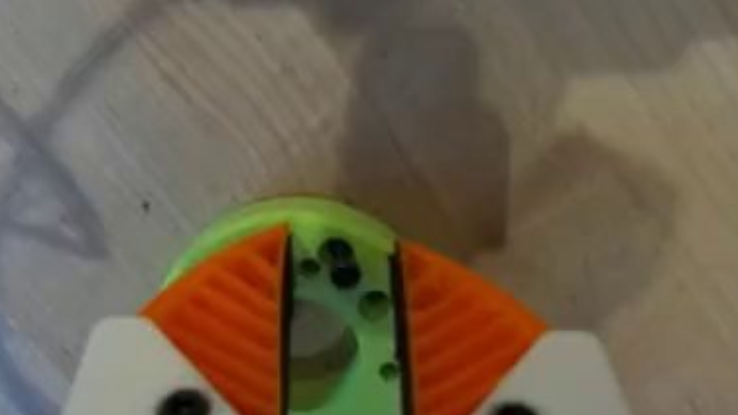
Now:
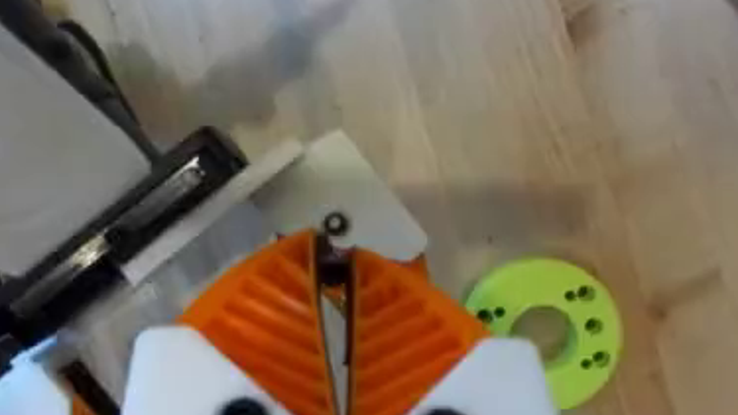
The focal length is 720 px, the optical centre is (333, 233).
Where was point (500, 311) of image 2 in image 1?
hidden
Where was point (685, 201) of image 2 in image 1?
[476, 11]
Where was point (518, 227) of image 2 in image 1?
[183, 166]
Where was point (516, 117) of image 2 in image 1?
out of view
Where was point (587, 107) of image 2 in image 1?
out of view
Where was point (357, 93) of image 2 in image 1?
out of view
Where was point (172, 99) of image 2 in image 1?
out of view
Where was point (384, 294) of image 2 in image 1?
on the gripper
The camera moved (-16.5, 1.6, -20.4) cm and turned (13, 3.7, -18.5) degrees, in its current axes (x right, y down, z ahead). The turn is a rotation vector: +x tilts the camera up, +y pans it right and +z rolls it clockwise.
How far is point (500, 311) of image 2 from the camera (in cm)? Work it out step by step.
Same point in image 1: hidden, so can't triangulate
Depth by eye ≈ 41.0 cm
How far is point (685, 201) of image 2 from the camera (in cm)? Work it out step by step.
Same point in image 1: (476, 11)
Lens distortion: small
With the camera's turn undone = (476, 11) rotated by (-13, -3.7, 18.5) degrees = (459, 226)
Shift in x = 459 - 685 = -226 px
Pixels from centre = 459 - 333 = 126 px
Depth = (focal length * move right - pixels from centre * move ahead) / shift = (720 * (-16.5) - 126 * (-20.4)) / (-226) = (-11880 - (-2570.4)) / (-226) = -9309.6 / (-226) = 41.2 cm
